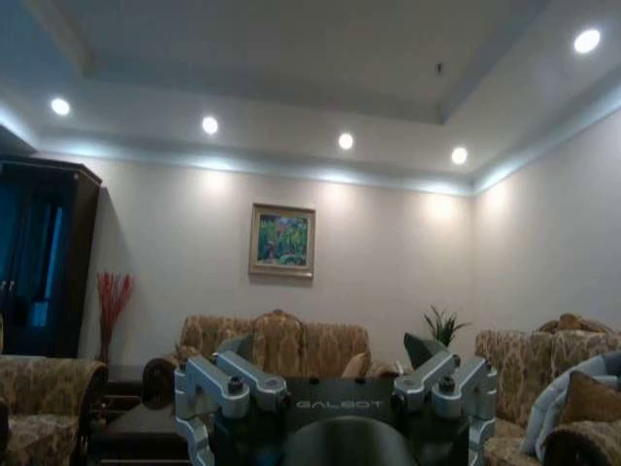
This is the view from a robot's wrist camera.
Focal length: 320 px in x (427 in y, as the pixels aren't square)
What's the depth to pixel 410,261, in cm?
405.0cm
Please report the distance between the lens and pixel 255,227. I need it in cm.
385.6cm
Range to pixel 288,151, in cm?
396.7cm
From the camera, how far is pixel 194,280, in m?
3.666m
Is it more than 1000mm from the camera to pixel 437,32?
Yes
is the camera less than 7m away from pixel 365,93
Yes
